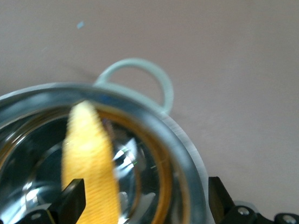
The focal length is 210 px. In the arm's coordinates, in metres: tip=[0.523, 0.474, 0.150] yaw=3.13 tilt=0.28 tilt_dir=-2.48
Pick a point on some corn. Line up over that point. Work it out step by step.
Corn: at (89, 157)
Going straight down, the gripper lands at: (134, 156)
Gap right in the picture ≈ -0.046 m
Gap up in the picture ≈ 0.015 m
Picture right, in the arm's axes = (cos(yaw), sin(yaw)) = (cos(3.13), sin(3.13)) = (-1.000, 0.012)
Picture up, in the arm's axes = (-sin(yaw), cos(yaw)) = (-0.012, -1.000)
Move = gap right * picture right + gap up * picture up = -0.046 * (-1.000, 0.012) + 0.015 * (-0.012, -1.000) = (0.046, -0.016) m
New position = tip + move = (0.523, 0.474) + (0.046, -0.016) = (0.569, 0.458) m
Length of the move = sqrt(0.046^2 + (-0.016)^2) = 0.049 m
Lined up before the move (within 0.02 m)? 0.049 >= 0.02, so no
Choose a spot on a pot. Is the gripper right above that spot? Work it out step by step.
Pot: at (173, 136)
Going straight down, the gripper lands at: (134, 156)
Gap right in the picture ≈ 0.028 m
Gap up in the picture ≈ 0.032 m
Picture right, in the arm's axes = (cos(yaw), sin(yaw)) = (cos(3.13), sin(3.13)) = (-1.000, 0.012)
Picture up, in the arm's axes = (-sin(yaw), cos(yaw)) = (-0.012, -1.000)
Move = gap right * picture right + gap up * picture up = 0.028 * (-1.000, 0.012) + 0.032 * (-0.012, -1.000) = (-0.028, -0.032) m
New position = tip + move = (0.523, 0.474) + (-0.028, -0.032) = (0.495, 0.442) m
Length of the move = sqrt((-0.028)^2 + (-0.032)^2) = 0.043 m
Lined up (within 0.02 m)? 0.043 >= 0.02, so no
